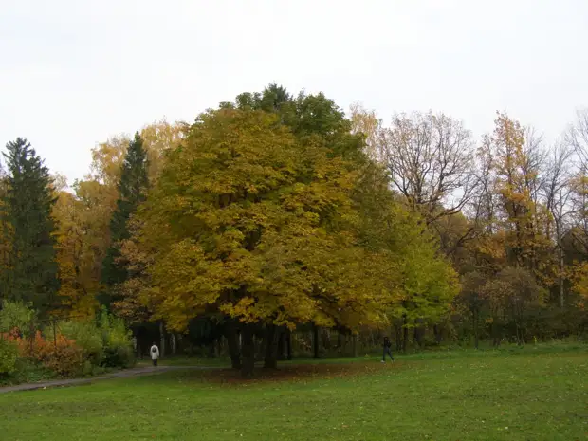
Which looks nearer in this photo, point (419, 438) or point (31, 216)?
point (419, 438)

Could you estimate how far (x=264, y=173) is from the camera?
25.3 m

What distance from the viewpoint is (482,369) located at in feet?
76.0

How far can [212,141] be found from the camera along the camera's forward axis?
86.4 ft

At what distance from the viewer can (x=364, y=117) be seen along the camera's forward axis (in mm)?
49344

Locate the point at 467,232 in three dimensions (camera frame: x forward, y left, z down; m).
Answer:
(49.16, -14.63, 1.04)

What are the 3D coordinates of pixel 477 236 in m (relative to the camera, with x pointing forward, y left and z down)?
(48.94, -15.45, 1.36)

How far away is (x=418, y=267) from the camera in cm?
3791

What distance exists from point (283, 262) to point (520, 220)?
28636 millimetres

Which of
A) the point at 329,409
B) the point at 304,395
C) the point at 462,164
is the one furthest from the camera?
the point at 462,164

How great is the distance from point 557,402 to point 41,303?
44.6m

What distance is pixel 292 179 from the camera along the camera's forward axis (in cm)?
2644

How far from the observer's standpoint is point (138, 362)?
43.8 m

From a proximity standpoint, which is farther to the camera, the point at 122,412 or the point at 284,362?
the point at 284,362

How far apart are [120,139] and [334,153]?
30.8m

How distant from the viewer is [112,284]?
4762cm

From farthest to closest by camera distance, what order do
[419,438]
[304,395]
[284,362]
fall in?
[284,362], [304,395], [419,438]

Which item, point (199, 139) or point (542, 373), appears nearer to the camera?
point (542, 373)

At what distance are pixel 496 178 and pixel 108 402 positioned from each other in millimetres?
36474

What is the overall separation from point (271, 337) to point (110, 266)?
21405 millimetres

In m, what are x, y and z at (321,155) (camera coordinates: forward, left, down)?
(27.39, -1.27, -3.08)

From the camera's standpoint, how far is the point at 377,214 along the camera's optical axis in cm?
3347

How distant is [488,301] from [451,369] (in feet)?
61.1
